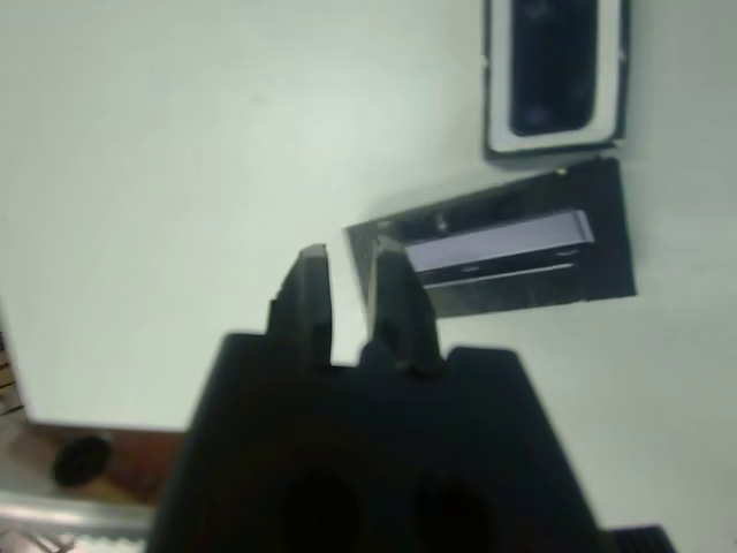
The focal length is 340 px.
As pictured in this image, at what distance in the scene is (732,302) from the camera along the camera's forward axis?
132mm

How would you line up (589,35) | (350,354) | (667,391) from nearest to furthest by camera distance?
(589,35) < (667,391) < (350,354)

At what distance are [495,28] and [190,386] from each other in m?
0.31

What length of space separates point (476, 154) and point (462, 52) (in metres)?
0.04

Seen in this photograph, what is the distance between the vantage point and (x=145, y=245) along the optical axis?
272 mm

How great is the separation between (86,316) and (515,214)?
383mm

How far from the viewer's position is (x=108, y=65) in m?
0.25

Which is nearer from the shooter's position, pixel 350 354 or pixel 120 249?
pixel 350 354

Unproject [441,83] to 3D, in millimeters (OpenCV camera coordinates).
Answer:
(44, -91, 159)

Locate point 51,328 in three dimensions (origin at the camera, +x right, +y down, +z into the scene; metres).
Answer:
(-0.326, 0.056, 0.369)

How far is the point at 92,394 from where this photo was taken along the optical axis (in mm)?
366

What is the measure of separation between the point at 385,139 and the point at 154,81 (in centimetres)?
17.4

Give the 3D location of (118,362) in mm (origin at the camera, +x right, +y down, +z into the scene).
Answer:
(-222, 81, 327)

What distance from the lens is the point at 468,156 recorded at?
6.34 inches

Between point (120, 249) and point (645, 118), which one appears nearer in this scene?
point (645, 118)

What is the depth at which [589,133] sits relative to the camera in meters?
0.12

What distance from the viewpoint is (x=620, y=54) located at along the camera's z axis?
11.5cm

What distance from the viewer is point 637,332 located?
0.488ft

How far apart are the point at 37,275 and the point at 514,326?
17.82 inches

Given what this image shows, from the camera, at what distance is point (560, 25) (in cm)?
12.1

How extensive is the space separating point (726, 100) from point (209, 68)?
0.25 meters

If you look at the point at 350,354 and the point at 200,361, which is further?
the point at 200,361

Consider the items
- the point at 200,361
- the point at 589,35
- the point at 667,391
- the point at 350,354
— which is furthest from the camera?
the point at 200,361
